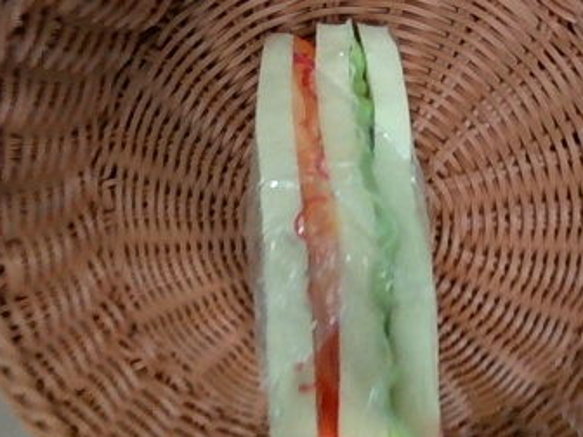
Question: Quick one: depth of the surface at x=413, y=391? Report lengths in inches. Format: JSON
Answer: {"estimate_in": 8.3}

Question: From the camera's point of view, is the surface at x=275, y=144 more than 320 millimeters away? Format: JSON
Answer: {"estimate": false}

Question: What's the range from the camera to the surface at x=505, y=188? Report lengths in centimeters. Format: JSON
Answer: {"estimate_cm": 25.4}

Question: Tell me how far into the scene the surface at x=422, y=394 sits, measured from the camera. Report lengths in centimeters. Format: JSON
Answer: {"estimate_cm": 21.2}

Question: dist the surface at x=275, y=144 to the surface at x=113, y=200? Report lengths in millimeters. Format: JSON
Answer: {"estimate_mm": 90}

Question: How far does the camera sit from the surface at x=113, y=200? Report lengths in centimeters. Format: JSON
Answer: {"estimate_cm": 27.4}

